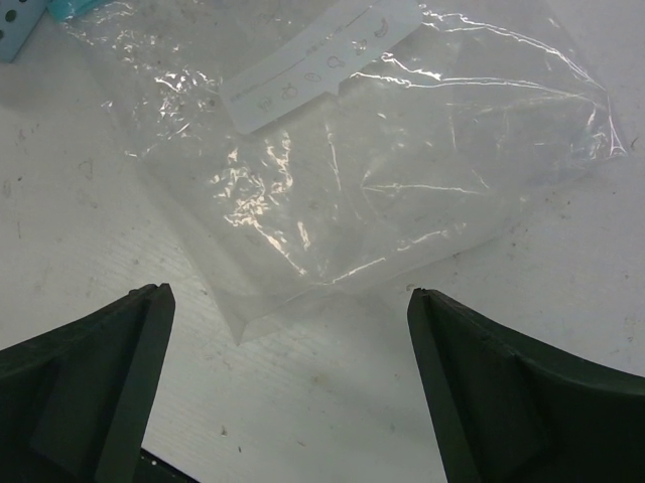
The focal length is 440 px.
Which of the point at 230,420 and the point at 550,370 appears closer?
the point at 550,370

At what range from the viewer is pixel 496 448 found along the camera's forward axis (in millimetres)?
88

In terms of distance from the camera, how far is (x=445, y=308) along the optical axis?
117 millimetres

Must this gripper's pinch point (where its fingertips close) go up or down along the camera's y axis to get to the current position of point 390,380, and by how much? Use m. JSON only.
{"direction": "down", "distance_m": 0.068}

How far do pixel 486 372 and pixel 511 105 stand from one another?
0.222 metres

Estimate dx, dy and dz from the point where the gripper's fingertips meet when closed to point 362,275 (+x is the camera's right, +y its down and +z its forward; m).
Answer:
(0.036, 0.003, 0.124)

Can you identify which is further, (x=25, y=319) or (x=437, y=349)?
(x=25, y=319)

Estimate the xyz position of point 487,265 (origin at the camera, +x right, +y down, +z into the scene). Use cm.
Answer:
(9.9, 1.4, 26.9)

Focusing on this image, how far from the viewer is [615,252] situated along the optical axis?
0.265 meters

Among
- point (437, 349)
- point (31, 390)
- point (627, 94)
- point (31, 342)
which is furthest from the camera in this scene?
point (627, 94)

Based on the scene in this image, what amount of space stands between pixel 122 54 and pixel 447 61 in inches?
8.27

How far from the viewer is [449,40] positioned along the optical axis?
0.888 feet

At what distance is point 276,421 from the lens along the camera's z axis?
276 millimetres

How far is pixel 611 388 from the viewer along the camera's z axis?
0.063 metres

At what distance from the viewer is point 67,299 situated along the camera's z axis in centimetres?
28.3

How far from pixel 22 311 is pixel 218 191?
15.9 centimetres

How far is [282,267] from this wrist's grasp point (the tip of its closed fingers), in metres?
0.127

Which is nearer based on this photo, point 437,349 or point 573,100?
point 437,349

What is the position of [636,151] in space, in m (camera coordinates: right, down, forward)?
(0.184, -0.053, 0.265)

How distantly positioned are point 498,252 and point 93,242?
259mm

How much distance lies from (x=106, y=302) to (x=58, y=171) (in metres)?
0.094

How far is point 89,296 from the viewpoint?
0.282 meters

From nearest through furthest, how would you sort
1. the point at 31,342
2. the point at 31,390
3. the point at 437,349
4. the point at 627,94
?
the point at 31,390
the point at 31,342
the point at 437,349
the point at 627,94

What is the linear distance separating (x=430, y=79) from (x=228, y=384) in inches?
9.04

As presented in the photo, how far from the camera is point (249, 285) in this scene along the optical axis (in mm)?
277

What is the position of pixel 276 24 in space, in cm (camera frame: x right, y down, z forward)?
(-2.9, -13.8, 27.6)

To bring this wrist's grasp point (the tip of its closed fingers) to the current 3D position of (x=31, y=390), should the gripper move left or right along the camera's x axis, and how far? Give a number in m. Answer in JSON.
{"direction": "left", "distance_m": 0.036}
